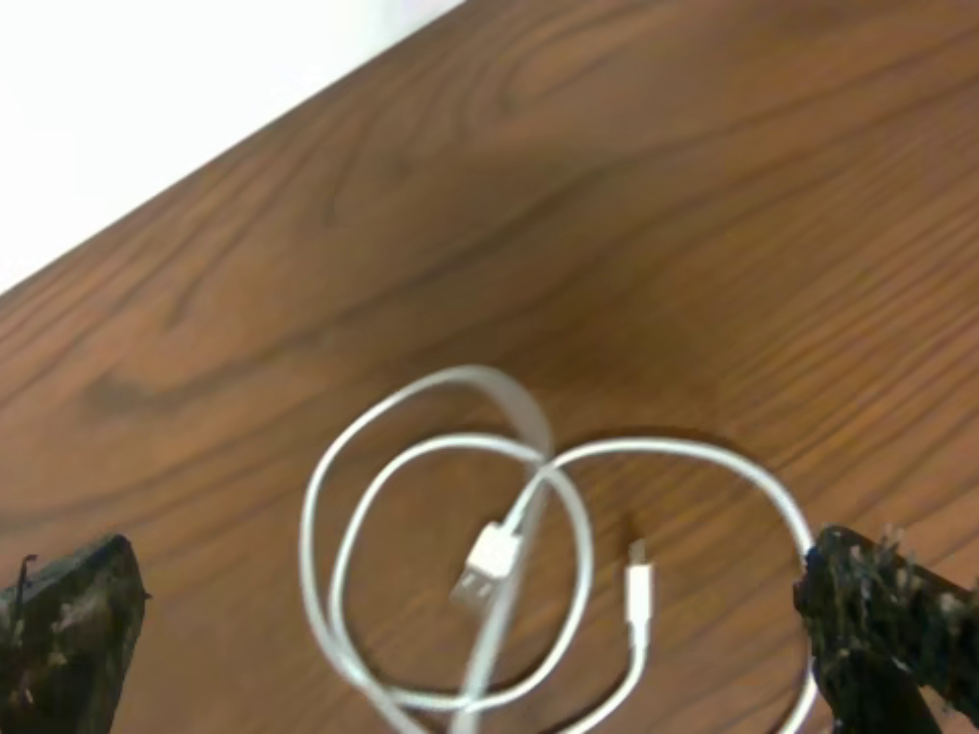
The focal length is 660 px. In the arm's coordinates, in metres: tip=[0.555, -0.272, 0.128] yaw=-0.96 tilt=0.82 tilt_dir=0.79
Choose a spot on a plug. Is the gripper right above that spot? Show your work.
Plug: at (494, 553)
Where the gripper would land: (531, 618)
Error right in the image ≈ -0.011 m
Error up in the image ≈ 0.020 m
Image right, in the arm's axes = (cos(yaw), sin(yaw)) = (cos(-0.96), sin(-0.96)) = (0.574, -0.819)
Image up, in the arm's axes = (-sin(yaw), cos(yaw)) = (0.819, 0.574)
Move = error right · image right + error up · image up = -0.011 · (0.574, -0.819) + 0.020 · (0.819, 0.574) = (0.010, 0.020) m
Goal = tip + move = (0.555, -0.272) + (0.010, 0.020) = (0.565, -0.252) m
Length of the move = √(0.010² + 0.020²) = 0.022 m
Lined up (within 0.02 m)? 0.022 ≥ 0.02, so no
